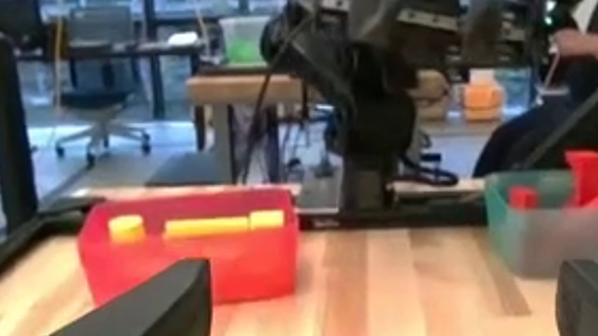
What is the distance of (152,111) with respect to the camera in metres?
3.72

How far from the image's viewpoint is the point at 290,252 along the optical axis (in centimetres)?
54.8

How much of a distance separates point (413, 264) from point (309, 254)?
9.4cm

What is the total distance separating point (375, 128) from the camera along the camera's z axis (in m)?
0.74

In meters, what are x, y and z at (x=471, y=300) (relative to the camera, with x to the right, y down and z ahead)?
(0.129, 0.099, 0.508)

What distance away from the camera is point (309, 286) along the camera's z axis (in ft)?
1.80

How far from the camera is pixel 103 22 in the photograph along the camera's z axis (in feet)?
11.86

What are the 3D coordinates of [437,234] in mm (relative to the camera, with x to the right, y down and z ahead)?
(129, 63, 638)

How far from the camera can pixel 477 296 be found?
51.4 cm

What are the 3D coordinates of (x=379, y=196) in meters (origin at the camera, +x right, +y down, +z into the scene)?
(0.087, 0.031, 0.738)

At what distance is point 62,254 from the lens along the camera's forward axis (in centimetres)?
68.7

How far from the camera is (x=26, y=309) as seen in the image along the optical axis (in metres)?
0.57

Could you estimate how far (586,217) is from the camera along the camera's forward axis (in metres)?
0.58
